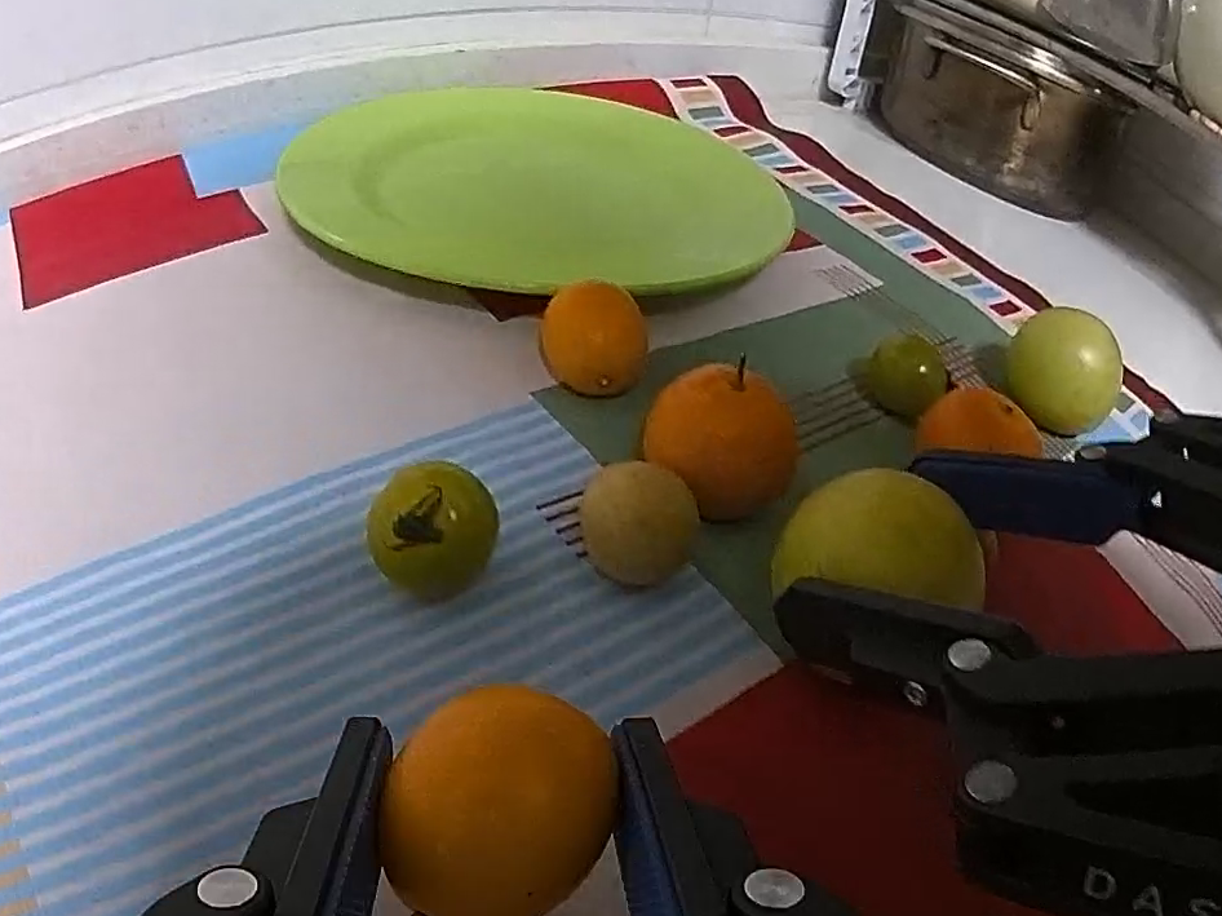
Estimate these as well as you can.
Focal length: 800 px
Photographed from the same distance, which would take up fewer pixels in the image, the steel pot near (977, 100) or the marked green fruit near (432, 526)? The marked green fruit.
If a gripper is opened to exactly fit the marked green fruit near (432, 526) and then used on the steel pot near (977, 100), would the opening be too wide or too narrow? Too narrow.
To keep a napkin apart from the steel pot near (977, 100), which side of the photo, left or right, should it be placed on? Left.
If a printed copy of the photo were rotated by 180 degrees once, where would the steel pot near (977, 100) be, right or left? Left.
